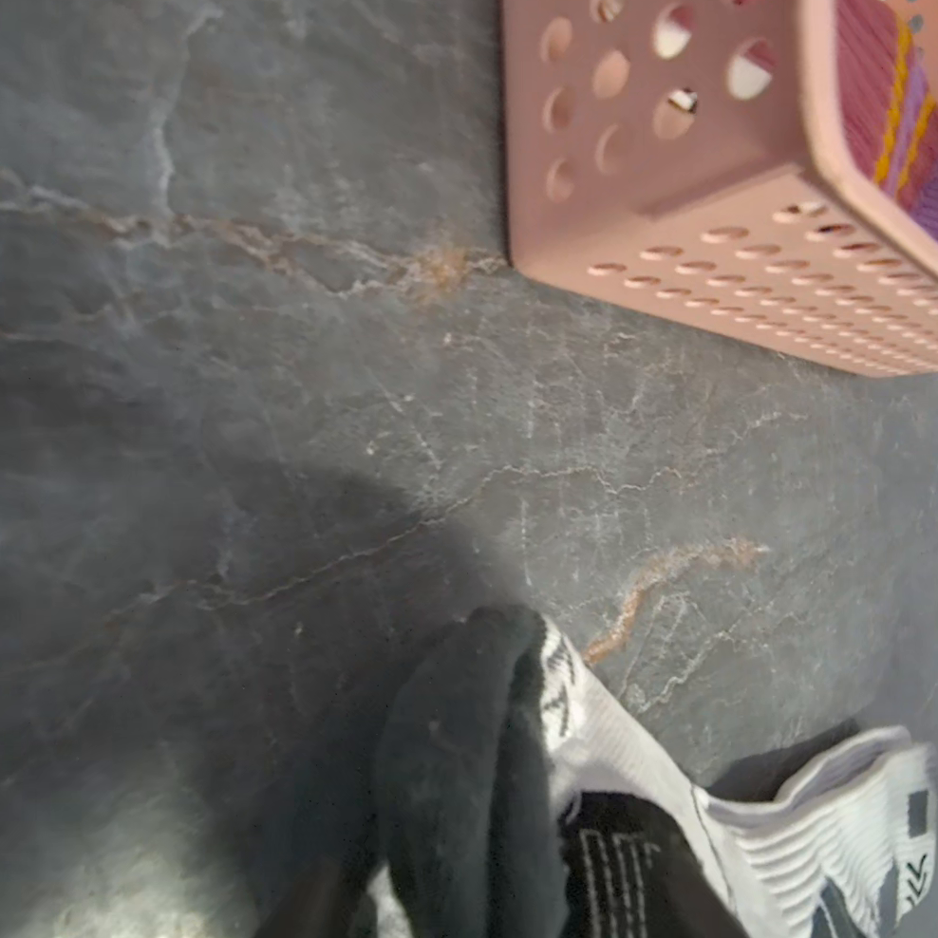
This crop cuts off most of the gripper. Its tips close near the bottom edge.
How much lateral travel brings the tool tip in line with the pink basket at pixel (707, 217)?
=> 4.4cm to the right
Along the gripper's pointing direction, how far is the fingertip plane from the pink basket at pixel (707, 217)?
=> 7.7cm
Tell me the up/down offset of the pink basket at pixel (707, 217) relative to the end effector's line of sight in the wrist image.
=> 8.3cm up
